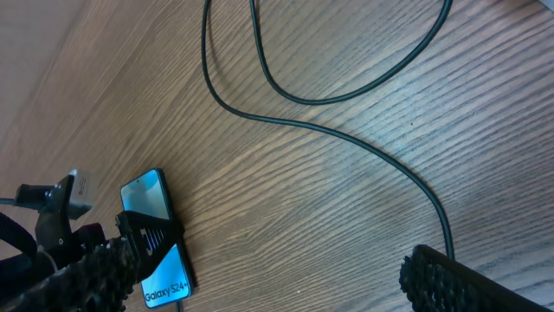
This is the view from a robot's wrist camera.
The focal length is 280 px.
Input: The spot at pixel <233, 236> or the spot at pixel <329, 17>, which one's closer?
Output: spot at pixel <329, 17>
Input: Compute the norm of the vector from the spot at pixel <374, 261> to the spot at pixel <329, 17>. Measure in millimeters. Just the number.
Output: 205
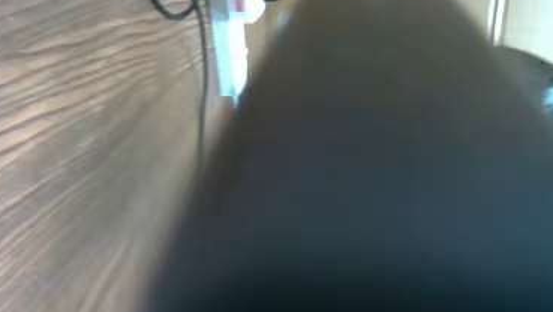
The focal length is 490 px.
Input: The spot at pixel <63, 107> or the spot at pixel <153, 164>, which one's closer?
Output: spot at pixel <63, 107>
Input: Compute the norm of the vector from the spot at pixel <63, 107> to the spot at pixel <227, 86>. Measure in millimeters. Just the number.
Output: 339
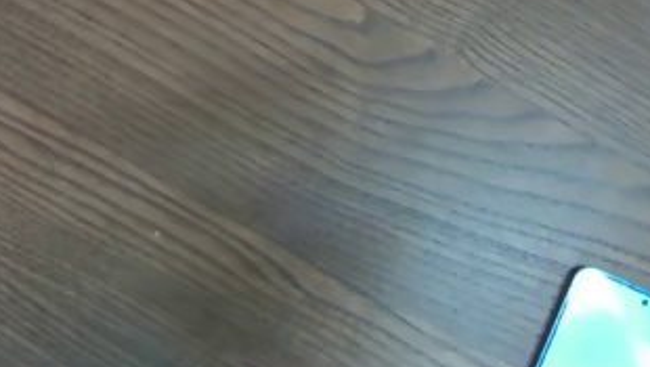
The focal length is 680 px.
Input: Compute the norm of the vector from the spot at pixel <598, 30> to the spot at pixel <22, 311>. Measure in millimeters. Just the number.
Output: 313
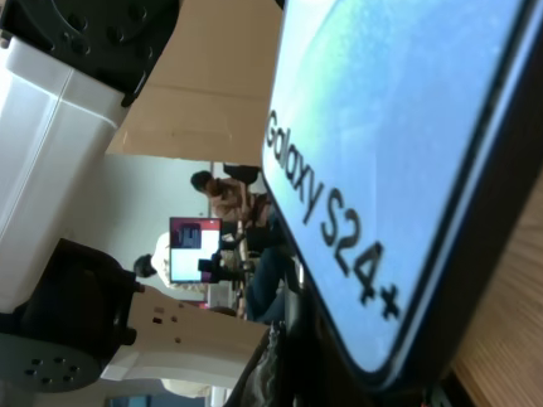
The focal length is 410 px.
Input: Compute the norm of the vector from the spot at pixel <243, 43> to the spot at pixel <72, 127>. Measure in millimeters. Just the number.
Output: 728
